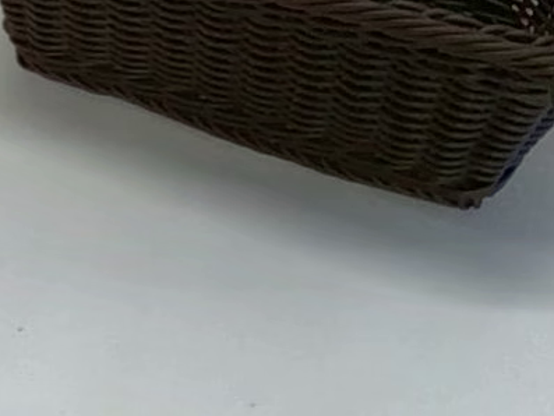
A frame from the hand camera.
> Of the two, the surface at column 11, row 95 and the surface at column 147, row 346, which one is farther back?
surface at column 11, row 95
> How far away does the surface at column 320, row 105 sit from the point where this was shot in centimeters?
39.6
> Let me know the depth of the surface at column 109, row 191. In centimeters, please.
40.2
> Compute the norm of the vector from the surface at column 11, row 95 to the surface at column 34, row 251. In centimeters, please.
10.5
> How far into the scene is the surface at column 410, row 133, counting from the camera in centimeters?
39.2
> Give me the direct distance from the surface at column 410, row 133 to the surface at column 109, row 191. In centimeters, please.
13.1
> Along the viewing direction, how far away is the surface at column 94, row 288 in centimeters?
36.2
